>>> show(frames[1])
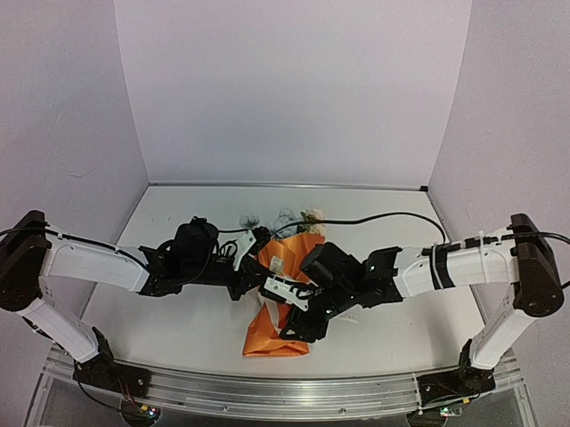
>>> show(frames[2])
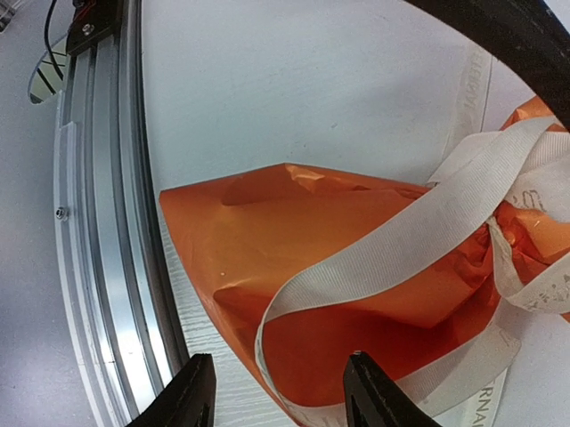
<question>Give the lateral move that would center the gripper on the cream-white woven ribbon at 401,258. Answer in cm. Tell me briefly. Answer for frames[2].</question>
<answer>About 4.3 cm right.</answer>
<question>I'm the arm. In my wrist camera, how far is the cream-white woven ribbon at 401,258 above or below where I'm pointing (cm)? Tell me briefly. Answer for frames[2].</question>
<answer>2.6 cm up in the wrist view.</answer>
